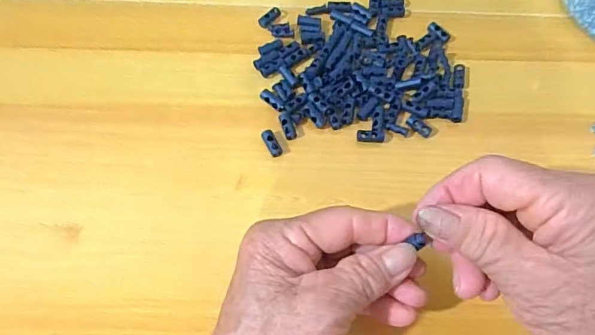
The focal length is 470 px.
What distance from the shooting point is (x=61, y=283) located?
0.874 ft

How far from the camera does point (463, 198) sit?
0.211 meters

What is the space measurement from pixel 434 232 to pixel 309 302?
0.210ft

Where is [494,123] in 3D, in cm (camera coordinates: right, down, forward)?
(13.9, -3.1, 32.9)

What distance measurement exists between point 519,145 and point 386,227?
0.149 m

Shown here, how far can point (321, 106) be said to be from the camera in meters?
0.312

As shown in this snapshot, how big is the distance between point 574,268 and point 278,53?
23.0cm

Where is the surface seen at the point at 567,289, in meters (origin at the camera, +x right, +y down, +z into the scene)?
(0.102, 0.047, 0.177)

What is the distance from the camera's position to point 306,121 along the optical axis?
12.48 inches

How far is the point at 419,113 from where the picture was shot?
12.62 inches

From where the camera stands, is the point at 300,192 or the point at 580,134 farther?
the point at 580,134

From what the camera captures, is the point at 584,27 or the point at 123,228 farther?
the point at 584,27

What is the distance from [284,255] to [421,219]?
6.4 centimetres

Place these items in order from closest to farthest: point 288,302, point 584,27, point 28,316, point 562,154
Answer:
point 288,302, point 28,316, point 562,154, point 584,27

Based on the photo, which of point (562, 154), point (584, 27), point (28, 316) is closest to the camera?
point (28, 316)

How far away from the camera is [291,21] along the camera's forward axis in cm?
34.8

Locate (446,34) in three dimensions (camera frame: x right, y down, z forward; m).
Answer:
(0.112, -0.099, 0.349)

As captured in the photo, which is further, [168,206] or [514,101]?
[514,101]

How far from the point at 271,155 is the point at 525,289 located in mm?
171

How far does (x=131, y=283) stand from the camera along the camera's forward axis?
27.2cm

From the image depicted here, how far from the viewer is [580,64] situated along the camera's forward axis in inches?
13.79

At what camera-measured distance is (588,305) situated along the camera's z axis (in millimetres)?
174

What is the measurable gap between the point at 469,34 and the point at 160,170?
0.820 feet
